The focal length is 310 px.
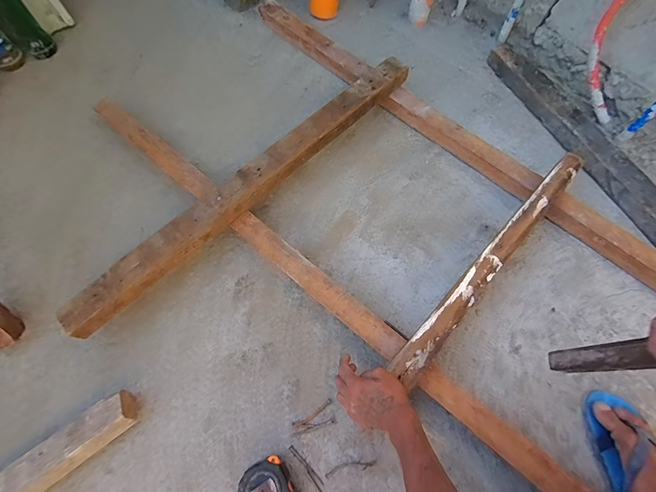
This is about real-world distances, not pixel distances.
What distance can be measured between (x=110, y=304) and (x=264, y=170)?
36.9 cm

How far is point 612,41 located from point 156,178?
1089 mm

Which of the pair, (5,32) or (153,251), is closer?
(153,251)

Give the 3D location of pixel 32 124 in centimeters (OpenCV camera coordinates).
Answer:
(-78.4, -32.2, 83.5)

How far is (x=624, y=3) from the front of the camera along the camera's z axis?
650 millimetres

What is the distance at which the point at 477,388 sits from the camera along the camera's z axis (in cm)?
54.7

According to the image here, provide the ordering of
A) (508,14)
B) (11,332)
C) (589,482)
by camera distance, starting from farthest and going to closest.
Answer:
(508,14)
(11,332)
(589,482)

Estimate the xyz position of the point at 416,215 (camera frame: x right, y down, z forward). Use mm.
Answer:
(197, -69, 693)

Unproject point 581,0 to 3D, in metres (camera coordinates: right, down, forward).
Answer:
(0.588, -0.569, 0.724)

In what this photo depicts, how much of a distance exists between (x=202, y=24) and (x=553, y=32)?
1021 millimetres

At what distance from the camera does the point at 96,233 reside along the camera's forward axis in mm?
700

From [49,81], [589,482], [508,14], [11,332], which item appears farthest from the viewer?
[49,81]

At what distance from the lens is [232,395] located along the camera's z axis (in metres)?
0.55

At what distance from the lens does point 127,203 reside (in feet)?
2.37

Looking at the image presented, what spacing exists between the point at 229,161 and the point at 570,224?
2.534 feet

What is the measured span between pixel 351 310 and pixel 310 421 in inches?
7.90

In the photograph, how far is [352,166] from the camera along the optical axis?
75.4 centimetres

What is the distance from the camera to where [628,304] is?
59.4 cm

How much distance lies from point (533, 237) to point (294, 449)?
0.63m

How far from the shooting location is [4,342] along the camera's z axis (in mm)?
563

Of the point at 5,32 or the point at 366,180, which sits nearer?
the point at 366,180

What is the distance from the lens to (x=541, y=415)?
52.5 cm

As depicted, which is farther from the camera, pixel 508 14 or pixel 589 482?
pixel 508 14
